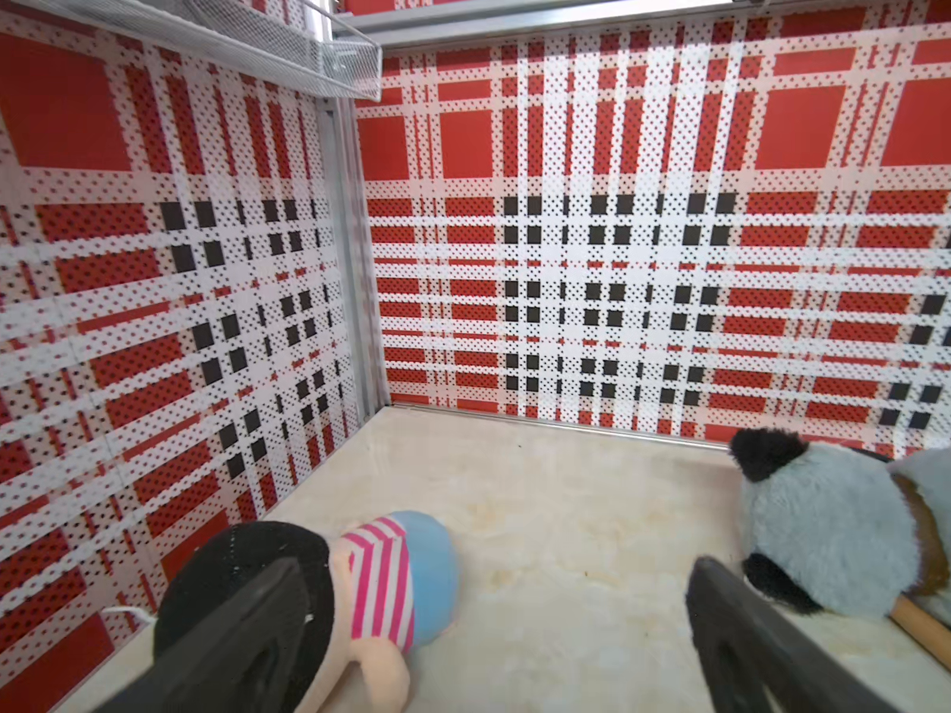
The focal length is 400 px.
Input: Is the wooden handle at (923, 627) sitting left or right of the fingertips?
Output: right
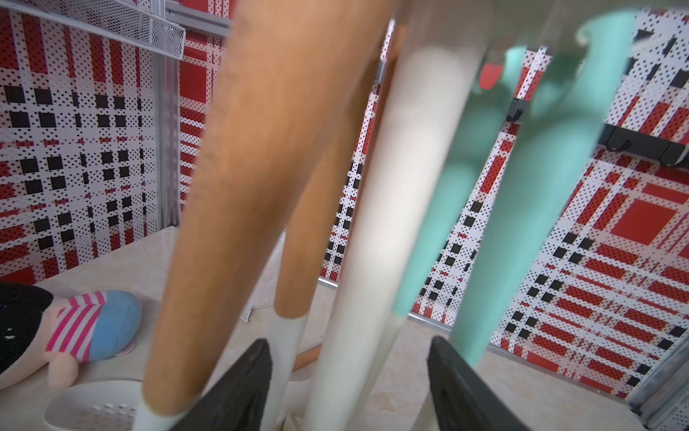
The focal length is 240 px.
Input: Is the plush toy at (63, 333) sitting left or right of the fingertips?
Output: left
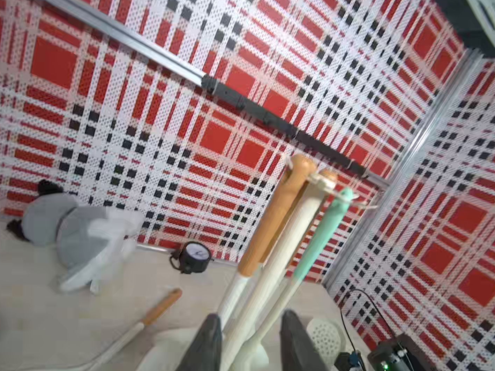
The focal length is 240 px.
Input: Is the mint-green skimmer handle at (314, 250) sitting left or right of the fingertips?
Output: right
